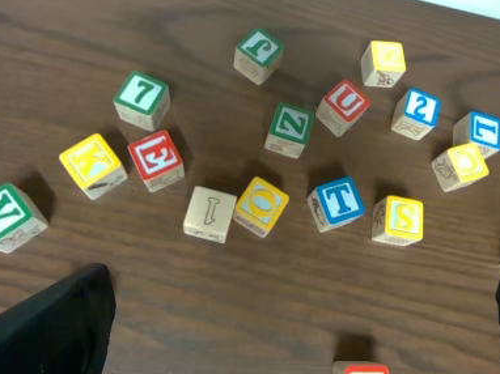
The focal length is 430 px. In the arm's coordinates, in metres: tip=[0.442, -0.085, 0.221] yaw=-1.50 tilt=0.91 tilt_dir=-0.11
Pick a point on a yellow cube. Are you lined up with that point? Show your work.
Yellow cube: pixel (261, 205)
Spot straight below the gripper: (226, 320)
Error right in the picture ≈ 0.016 m
Error up in the picture ≈ 0.075 m
Picture right, in the arm's axes = (cos(yaw), sin(yaw)) = (cos(-1.50), sin(-1.50)) = (0.071, -0.997)
Picture up, in the arm's axes = (-sin(yaw), cos(yaw)) = (0.997, 0.071)
Move = error right × picture right + error up × picture up = 0.016 × (0.071, -0.997) + 0.075 × (0.997, 0.071) = (0.076, -0.011) m
Goal = tip + move = (0.442, -0.085) + (0.076, -0.011) = (0.518, -0.096) m
Distance to move = √(0.076² + (-0.011)²) = 0.077 m
Lined up (within 0.02 m)? 0.077 ≥ 0.02, so no
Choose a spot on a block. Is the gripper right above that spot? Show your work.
Block: pixel (4, 217)
Spot straight below the gripper: (226, 320)
Error right in the picture ≈ -0.143 m
Error up in the picture ≈ 0.056 m
Picture right, in the arm's axes = (cos(yaw), sin(yaw)) = (cos(-1.50), sin(-1.50)) = (0.071, -0.997)
Picture up, in the arm's axes = (-sin(yaw), cos(yaw)) = (0.997, 0.071)
Move = error right × picture right + error up × picture up = -0.143 × (0.071, -0.997) + 0.056 × (0.997, 0.071) = (0.046, 0.147) m
Goal = tip + move = (0.442, -0.085) + (0.046, 0.147) = (0.488, 0.062) m
Distance to move = √(0.046² + 0.147²) = 0.154 m
Lined up (within 0.02 m)? 0.154 ≥ 0.02, so no
